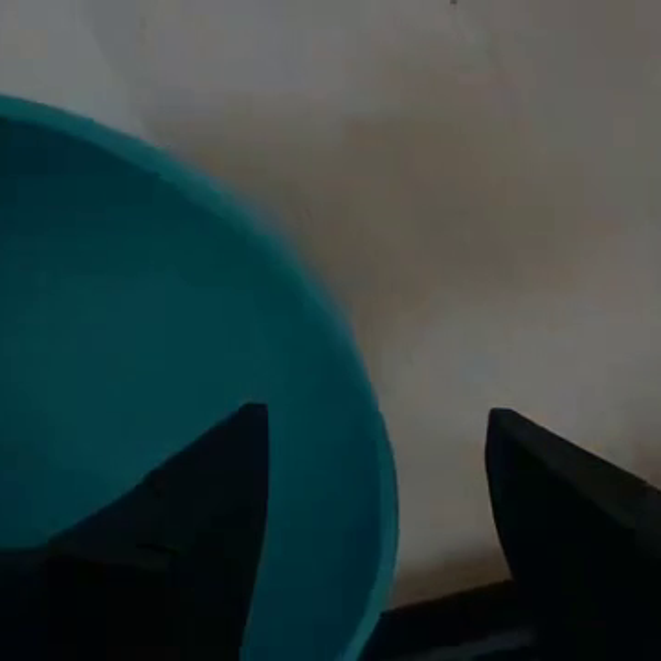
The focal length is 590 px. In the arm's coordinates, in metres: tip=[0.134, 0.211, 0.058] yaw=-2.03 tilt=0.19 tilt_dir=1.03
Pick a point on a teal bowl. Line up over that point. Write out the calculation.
Teal bowl: pixel (0, 349)
Spot straight below the gripper: (398, 313)
Gap right in the picture ≈ -0.115 m
Gap up in the picture ≈ -0.010 m
Picture right, in the arm's axes = (cos(yaw), sin(yaw)) = (cos(-2.03), sin(-2.03)) = (-0.443, -0.896)
Picture up, in the arm's axes = (-sin(yaw), cos(yaw)) = (0.896, -0.443)
Move = gap right × picture right + gap up × picture up = -0.115 × (-0.443, -0.896) + (-0.010) × (0.896, -0.443) = (0.042, 0.107) m
Target = tip + move = (0.134, 0.211) + (0.042, 0.107) = (0.176, 0.318) m
Length of the move = √(0.042² + 0.107²) = 0.115 m
Lined up before moving (within 0.02 m)? 0.115 ≥ 0.02, so no
